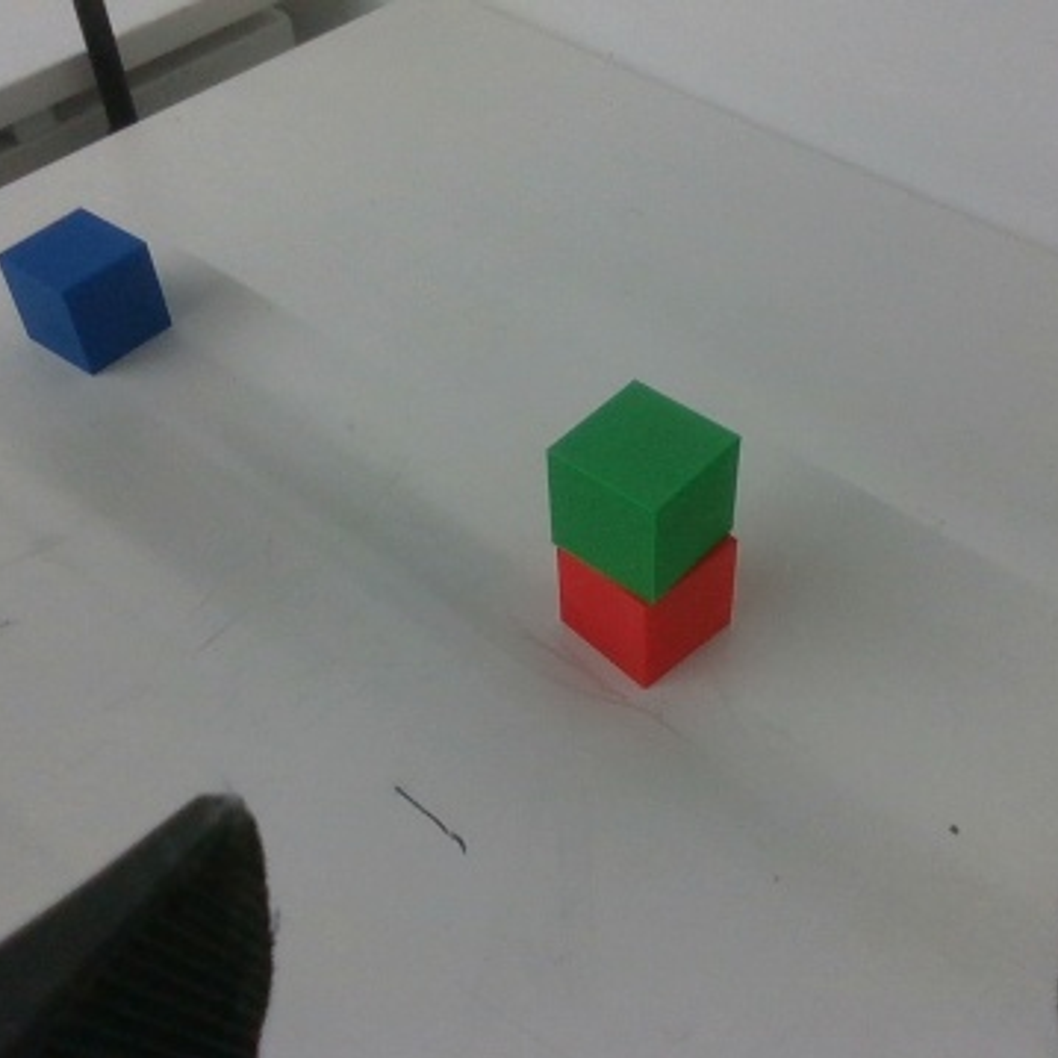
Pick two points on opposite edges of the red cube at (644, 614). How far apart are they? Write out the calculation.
Actual size ~ 6.7 cm
Edge pixels: (564, 620), (732, 608)
Size in the image = sqrt((732 - 564)**2 + (620 - 608)**2) = 168 px
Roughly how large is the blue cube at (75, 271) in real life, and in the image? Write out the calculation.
Actual size ~ 6.8 cm
Edge pixels: (48, 225), (124, 352)
Size in the image = sqrt((124 - 48)**2 + (352 - 225)**2) = 148 px
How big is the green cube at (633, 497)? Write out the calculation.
Actual size ~ 6.6 cm
Edge pixels: (593, 564), (688, 411)
Size in the image = sqrt((688 - 593)**2 + (564 - 411)**2) = 180 px
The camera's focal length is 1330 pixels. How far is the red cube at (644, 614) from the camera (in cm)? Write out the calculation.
Depth = focal length * actual size / size in the image = 1330 * 6.7 / 168 = 53.0 cm
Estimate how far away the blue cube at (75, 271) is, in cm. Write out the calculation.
Depth = focal length * actual size / size in the image = 1330 * 6.8 / 148 = 61.1 cm
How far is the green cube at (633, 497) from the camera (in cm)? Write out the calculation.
Depth = focal length * actual size / size in the image = 1330 * 6.6 / 180 = 48.8 cm
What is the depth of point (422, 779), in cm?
49.9
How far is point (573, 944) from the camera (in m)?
0.46
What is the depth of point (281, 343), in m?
0.66
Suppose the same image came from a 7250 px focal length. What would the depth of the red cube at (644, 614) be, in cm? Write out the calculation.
Depth = focal length * actual size / size in the image = 7250 * 6.7 / 168 = 289.1 cm
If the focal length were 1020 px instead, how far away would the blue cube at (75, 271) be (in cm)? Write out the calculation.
Depth = focal length * actual size / size in the image = 1020 * 6.8 / 148 = 46.9 cm
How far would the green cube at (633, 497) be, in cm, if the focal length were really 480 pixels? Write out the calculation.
Depth = focal length * actual size / size in the image = 480 * 6.6 / 180 = 17.6 cm
